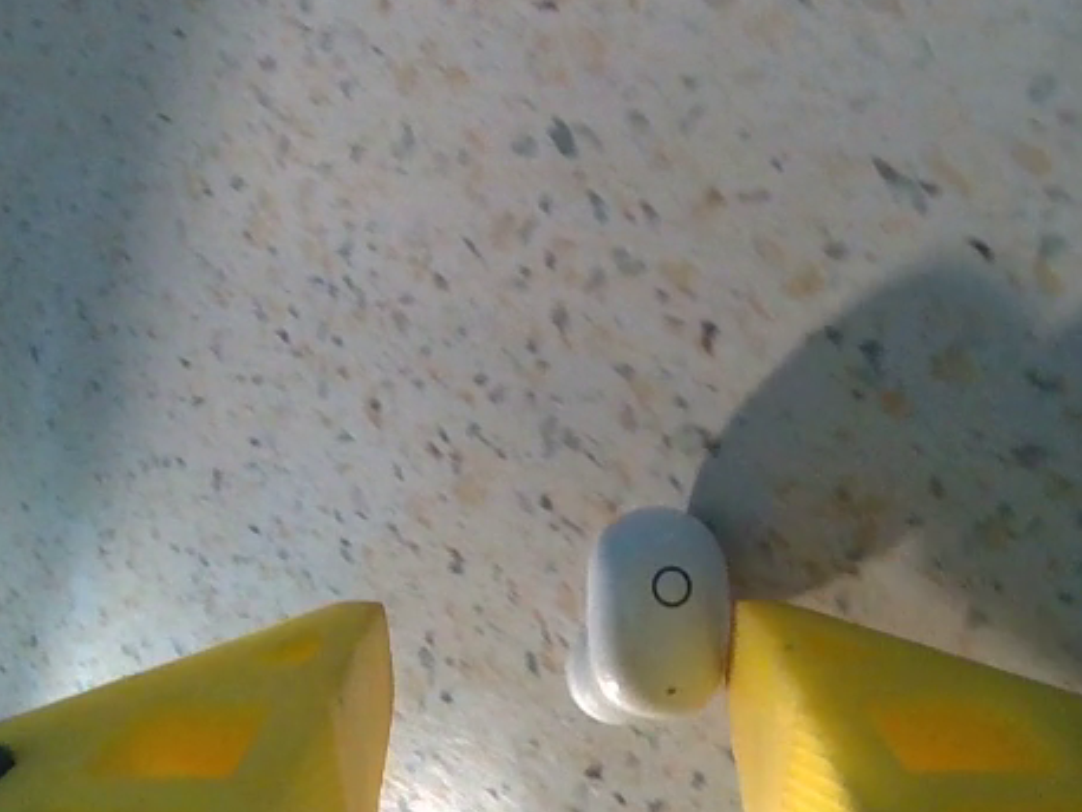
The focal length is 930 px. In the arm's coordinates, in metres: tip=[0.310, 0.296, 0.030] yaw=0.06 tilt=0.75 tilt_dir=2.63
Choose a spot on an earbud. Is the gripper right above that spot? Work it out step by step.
Earbud: at (660, 612)
Going straight down, the gripper lands at: (595, 628)
Offset right in the picture ≈ 0.007 m
Offset up in the picture ≈ 0.003 m
Picture right, in the arm's axes = (cos(yaw), sin(yaw)) = (cos(0.06), sin(0.06)) = (0.998, 0.060)
Picture up, in the arm's axes = (-sin(yaw), cos(yaw)) = (-0.060, 0.998)
Move = offset right · picture right + offset up · picture up = 0.007 · (0.998, 0.060) + 0.003 · (-0.060, 0.998) = (0.007, 0.003) m
New position = tip + move = (0.310, 0.296) + (0.007, 0.003) = (0.317, 0.299) m
Length of the move = √(0.007² + 0.003²) = 0.008 m
Lined up (within 0.02 m)? 0.008 < 0.02, so yes
